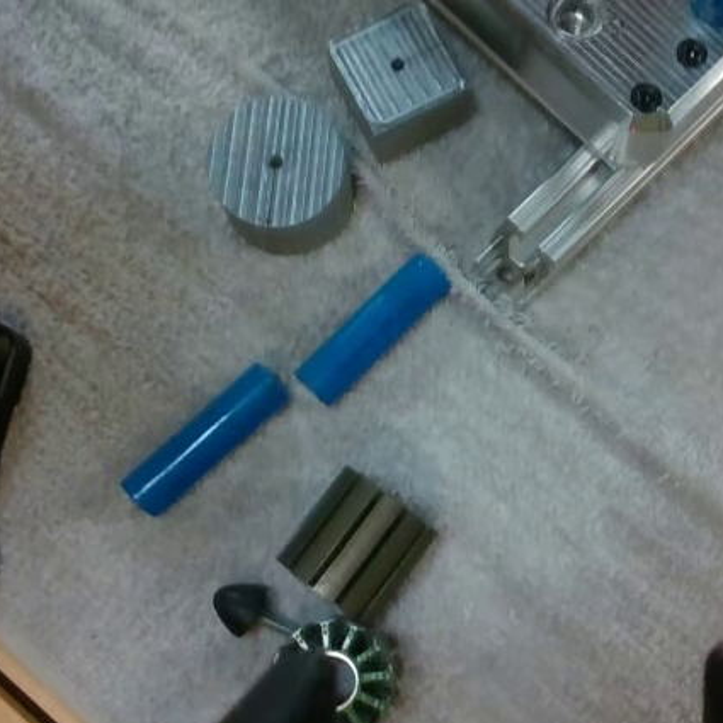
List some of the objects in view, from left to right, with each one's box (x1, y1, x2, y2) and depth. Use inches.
1. blue cylinder: [122, 364, 289, 515]; 14.4 in
2. ribbed metal block: [208, 97, 354, 253]; 14.5 in
3. ribbed metal block: [279, 468, 434, 624]; 13.3 in
4. blue cylinder: [296, 255, 451, 405]; 14.6 in
5. square metal block: [330, 3, 471, 162]; 14.6 in

